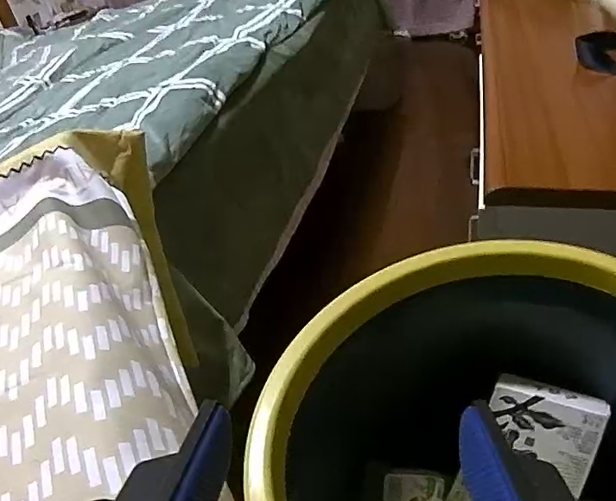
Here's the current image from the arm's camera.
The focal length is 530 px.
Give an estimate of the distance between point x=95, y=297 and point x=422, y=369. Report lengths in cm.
Best guess: 18.2 centimeters.
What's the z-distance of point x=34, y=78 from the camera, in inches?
Approximately 56.9 inches.
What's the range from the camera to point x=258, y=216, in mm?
Its depth is about 1018 millimeters.
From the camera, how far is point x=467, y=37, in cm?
257.5 centimeters.
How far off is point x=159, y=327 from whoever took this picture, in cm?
I'd say 28.8 centimeters.
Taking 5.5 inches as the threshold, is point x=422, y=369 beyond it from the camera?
Yes.
